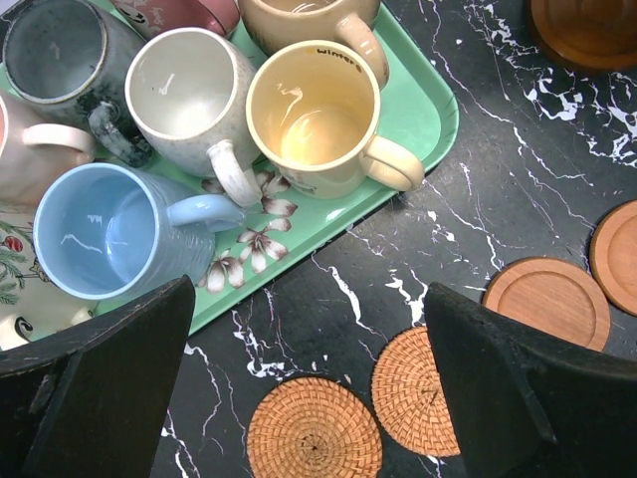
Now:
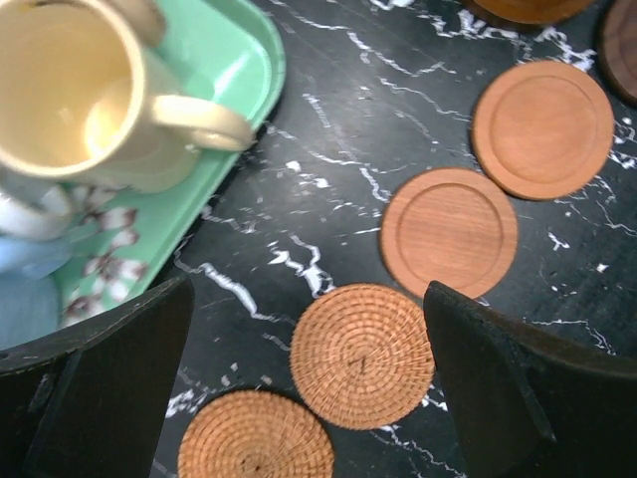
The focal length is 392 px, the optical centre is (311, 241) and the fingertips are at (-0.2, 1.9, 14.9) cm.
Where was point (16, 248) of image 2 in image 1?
[225, 205]
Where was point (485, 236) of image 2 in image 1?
[577, 329]
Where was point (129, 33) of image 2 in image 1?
[378, 90]
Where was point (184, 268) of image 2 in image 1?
[316, 264]
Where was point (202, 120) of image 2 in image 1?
[400, 163]
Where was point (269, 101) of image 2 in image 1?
[432, 160]
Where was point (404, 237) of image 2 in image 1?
[505, 304]
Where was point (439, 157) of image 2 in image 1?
[556, 250]
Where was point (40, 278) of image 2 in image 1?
[211, 232]
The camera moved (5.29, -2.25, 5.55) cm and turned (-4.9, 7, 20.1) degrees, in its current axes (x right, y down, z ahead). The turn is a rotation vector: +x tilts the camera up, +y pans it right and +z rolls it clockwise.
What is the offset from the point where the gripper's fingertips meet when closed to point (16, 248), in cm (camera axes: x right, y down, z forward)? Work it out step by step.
Same point in image 1: (225, 205)
Lens distortion: small
With the camera's turn undone = (225, 205) rotated by (4.9, -7, -20.1) degrees = (160, 212)
Parallax in x = 160 - 16 = 144 px
Pixels from centre = 160 - 311 = -151 px
Depth = (focal length * move right - pixels from centre * move ahead) / parallax = (392 * 5.29 - (-151) * 5.55) / 144 = (2073.68 - (-838.05)) / 144 = 2911.73 / 144 = 20.2 cm
Right of the camera ~ -15.4 cm
Down from the camera ~ 0.4 cm
Offset = (right, down, depth) - fingertips = (-15.4, 0.4, 20.2) - (-0.2, 1.9, 14.9) = (-15.2, -1.5, 5.3) cm
Would closing now pinch that exact spot? no
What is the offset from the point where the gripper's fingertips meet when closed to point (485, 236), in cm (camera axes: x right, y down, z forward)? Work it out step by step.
Same point in image 1: (577, 329)
Lens distortion: small, but there's too little parallax to triangulate reliably
Depth ~ 25.4 cm
Right of the camera = (x - centre x) * depth / focal length = (485 - 311) * 25.4 / 392 = 11.3 cm
Down from the camera = (y - centre y) * depth / focal length = (236 - 241) * 25.4 / 392 = -0.3 cm
Offset = (right, down, depth) - fingertips = (11.3, -0.3, 25.4) - (-0.2, 1.9, 14.9) = (11.5, -2.2, 10.5) cm
Would closing now pinch that exact spot? no
